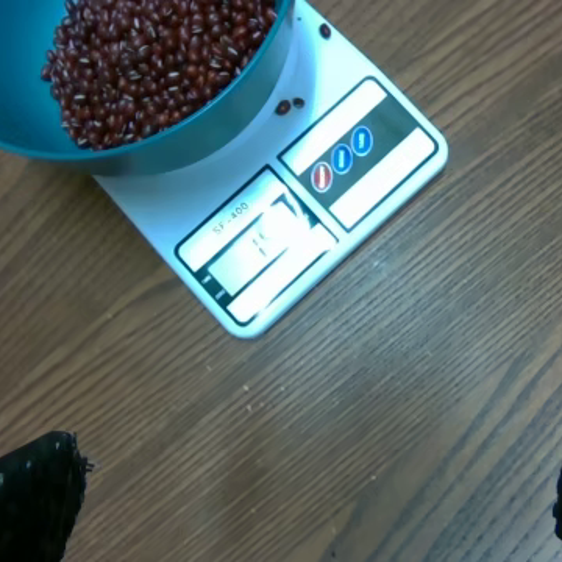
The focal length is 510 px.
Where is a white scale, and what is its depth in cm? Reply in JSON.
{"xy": [256, 217], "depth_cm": 26.5}
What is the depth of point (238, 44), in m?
0.242
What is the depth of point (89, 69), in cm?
25.2
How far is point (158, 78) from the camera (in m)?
0.242
